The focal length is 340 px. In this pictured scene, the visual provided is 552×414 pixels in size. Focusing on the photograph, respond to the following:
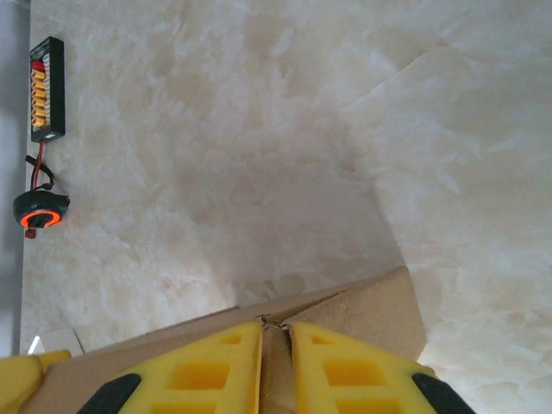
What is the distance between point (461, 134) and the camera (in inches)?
8.20

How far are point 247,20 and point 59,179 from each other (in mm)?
372

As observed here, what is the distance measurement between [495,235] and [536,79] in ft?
0.296

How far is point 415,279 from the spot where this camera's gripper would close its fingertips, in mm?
156

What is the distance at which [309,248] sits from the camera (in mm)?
265

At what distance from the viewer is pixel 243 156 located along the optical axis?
0.303 meters

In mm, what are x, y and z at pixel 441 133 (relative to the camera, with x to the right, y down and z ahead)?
(105, -49, 215)

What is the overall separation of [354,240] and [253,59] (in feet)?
0.596

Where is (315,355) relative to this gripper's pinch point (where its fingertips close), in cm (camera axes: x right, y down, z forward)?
(0.8, -0.5, -2.2)

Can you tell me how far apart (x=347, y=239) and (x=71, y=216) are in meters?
0.407

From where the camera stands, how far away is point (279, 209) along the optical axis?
281mm

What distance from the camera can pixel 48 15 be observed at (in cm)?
52.5

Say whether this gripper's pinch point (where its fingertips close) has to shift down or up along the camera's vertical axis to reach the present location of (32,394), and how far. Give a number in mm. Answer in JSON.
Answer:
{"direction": "down", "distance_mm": 53}

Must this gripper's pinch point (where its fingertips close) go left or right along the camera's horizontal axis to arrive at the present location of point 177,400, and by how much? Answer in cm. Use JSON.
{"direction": "left", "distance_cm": 1.8}

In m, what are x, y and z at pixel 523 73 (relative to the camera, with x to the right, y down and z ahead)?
(0.141, -0.078, 0.191)

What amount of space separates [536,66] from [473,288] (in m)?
0.131

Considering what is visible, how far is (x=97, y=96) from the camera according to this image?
1.446ft

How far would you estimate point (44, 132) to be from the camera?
486mm

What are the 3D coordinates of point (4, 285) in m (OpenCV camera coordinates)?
(-0.474, 0.131, 0.586)

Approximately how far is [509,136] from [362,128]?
0.293ft

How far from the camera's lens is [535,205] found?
18.7 cm

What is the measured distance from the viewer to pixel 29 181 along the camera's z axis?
55.0 cm

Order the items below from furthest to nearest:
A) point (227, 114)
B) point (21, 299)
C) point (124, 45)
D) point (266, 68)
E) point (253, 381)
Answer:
point (21, 299)
point (124, 45)
point (227, 114)
point (266, 68)
point (253, 381)

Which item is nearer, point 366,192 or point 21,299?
point 366,192

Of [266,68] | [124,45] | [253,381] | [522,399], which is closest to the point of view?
[253,381]

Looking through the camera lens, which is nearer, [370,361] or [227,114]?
[370,361]

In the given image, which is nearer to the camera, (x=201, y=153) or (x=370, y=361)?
(x=370, y=361)
